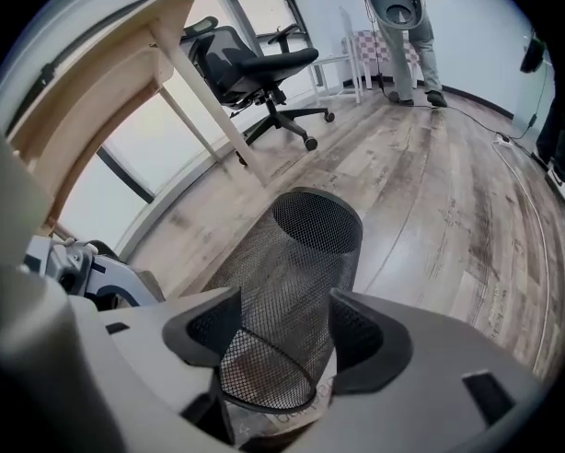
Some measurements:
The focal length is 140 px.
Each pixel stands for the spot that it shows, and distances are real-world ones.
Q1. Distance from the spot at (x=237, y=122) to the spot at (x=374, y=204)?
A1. 1482 mm.

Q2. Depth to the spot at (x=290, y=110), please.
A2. 701 mm.

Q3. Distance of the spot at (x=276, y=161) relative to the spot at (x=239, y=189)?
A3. 236 mm.

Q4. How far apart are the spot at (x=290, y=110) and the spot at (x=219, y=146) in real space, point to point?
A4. 635 mm.

